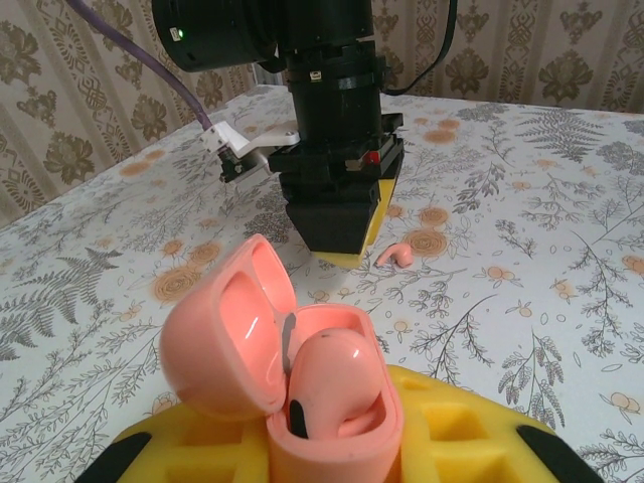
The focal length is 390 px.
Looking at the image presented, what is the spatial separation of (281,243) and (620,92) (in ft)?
1.740

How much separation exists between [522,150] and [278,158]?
0.341 m

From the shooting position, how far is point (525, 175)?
1.363 feet

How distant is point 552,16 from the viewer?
1.740 feet

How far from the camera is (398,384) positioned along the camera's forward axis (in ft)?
0.245

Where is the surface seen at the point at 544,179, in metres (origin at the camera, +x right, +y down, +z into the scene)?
(0.228, -0.065, 0.405)

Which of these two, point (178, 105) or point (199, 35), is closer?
point (199, 35)

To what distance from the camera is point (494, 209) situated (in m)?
0.375

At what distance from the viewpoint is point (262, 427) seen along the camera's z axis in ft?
0.206

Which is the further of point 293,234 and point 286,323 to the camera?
point 293,234

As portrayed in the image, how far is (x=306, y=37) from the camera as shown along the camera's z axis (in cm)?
22.3

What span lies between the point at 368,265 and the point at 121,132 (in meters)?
0.466

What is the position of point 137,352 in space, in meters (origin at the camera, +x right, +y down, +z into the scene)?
(-0.139, 0.082, 0.288)

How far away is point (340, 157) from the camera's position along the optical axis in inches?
9.02

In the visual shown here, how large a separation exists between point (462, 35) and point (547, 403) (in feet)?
1.846

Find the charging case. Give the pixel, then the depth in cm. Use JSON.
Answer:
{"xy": [302, 372], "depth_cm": 6.1}

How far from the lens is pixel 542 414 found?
0.222 metres

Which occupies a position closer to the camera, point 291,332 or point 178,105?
point 291,332
